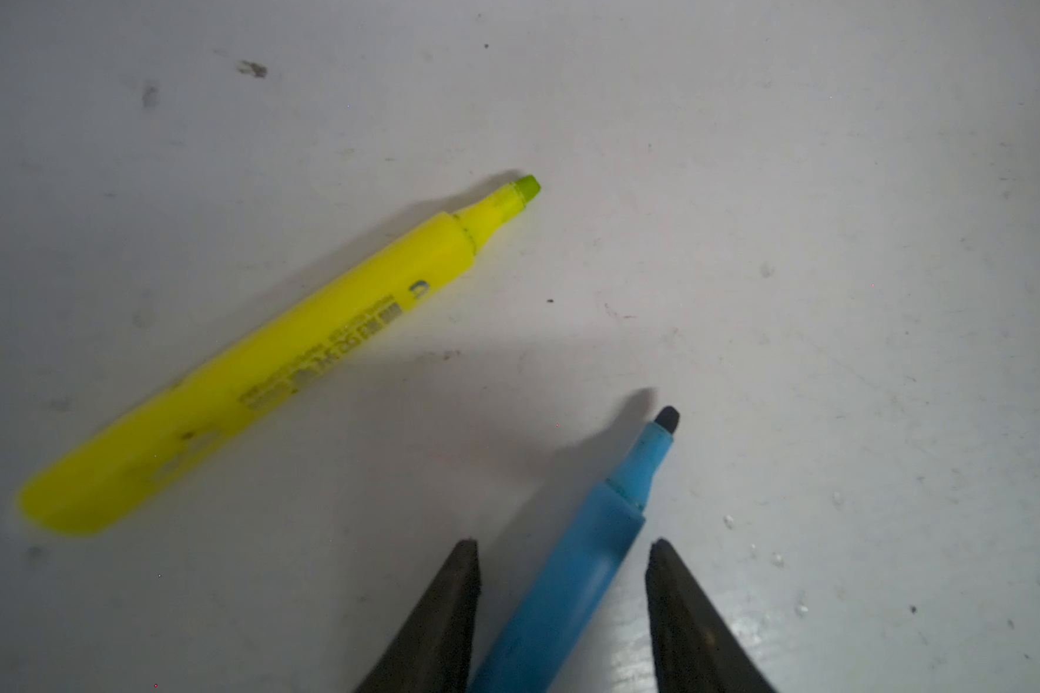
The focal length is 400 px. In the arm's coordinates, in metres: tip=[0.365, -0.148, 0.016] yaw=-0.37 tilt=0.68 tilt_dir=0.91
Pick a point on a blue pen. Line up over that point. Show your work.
Blue pen: pixel (634, 470)
Going straight down, the gripper lands at: (557, 560)
Error right in the image ≈ 0.021 m
Error up in the image ≈ 0.019 m
Image right, in the arm's axes = (cos(yaw), sin(yaw)) = (cos(-0.37), sin(-0.37)) = (0.932, -0.362)
Image up, in the arm's axes = (-sin(yaw), cos(yaw)) = (0.362, 0.932)
Move = error right × image right + error up × image up = 0.021 × (0.932, -0.362) + 0.019 × (0.362, 0.932) = (0.026, 0.010) m
Target = tip + move = (0.365, -0.148) + (0.026, 0.010) = (0.391, -0.138) m
Distance to move = √(0.026² + 0.010²) = 0.028 m
Already lined up (within 0.02 m)? 0.028 ≥ 0.02, so no
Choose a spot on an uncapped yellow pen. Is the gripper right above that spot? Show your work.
Uncapped yellow pen: pixel (294, 355)
Going straight down, the gripper lands at: (557, 560)
Error right in the image ≈ -0.059 m
Error up in the image ≈ 0.044 m
Image right, in the arm's axes = (cos(yaw), sin(yaw)) = (cos(-0.37), sin(-0.37)) = (0.932, -0.362)
Image up, in the arm's axes = (-sin(yaw), cos(yaw)) = (0.362, 0.932)
Move = error right × image right + error up × image up = -0.059 × (0.932, -0.362) + 0.044 × (0.362, 0.932) = (-0.039, 0.062) m
Target = tip + move = (0.365, -0.148) + (-0.039, 0.062) = (0.326, -0.086) m
Distance to move = √((-0.039)² + 0.062²) = 0.073 m
Lined up (within 0.02 m)? 0.073 ≥ 0.02, so no
